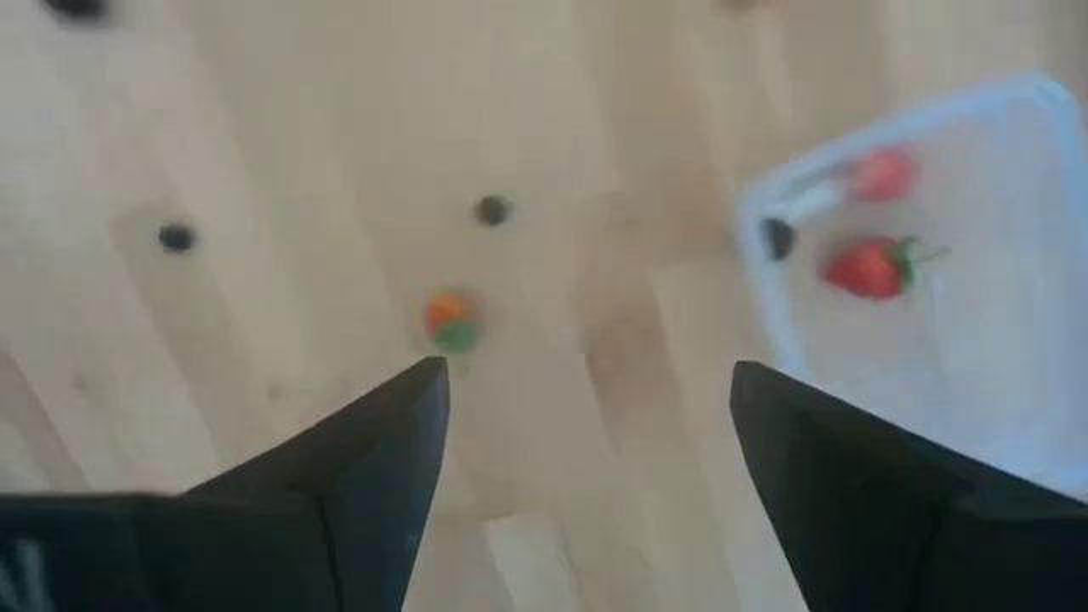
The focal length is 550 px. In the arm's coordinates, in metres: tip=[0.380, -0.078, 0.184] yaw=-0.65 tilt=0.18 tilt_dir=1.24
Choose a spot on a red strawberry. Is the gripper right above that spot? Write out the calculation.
Red strawberry: at (876, 269)
Spot straight below the gripper: (583, 272)
Error right in the picture ≈ 0.155 m
Error up in the picture ≈ 0.003 m
Picture right, in the arm's axes = (cos(yaw), sin(yaw)) = (cos(-0.65), sin(-0.65)) = (0.796, -0.605)
Picture up, in the arm's axes = (-sin(yaw), cos(yaw)) = (0.605, 0.796)
Move = error right × picture right + error up × picture up = 0.155 × (0.796, -0.605) + 0.003 × (0.605, 0.796) = (0.125, -0.091) m
Goal = tip + move = (0.380, -0.078) + (0.125, -0.091) = (0.505, -0.169) m
Distance to move = √(0.125² + (-0.091)²) = 0.155 m
Lined up (within 0.02 m)? 0.155 ≥ 0.02, so no
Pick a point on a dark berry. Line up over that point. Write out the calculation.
Dark berry: at (493, 211)
Spot straight below the gripper: (583, 272)
Error right in the picture ≈ -0.048 m
Error up in the picture ≈ 0.033 m
Picture right, in the arm's axes = (cos(yaw), sin(yaw)) = (cos(-0.65), sin(-0.65)) = (0.796, -0.605)
Picture up, in the arm's axes = (-sin(yaw), cos(yaw)) = (0.605, 0.796)
Move = error right × picture right + error up × picture up = -0.048 × (0.796, -0.605) + 0.033 × (0.605, 0.796) = (-0.018, 0.055) m
Goal = tip + move = (0.380, -0.078) + (-0.018, 0.055) = (0.362, -0.023) m
Distance to move = √((-0.018)² + 0.055²) = 0.058 m
Lined up already (within 0.02 m)? 0.058 ≥ 0.02, so no
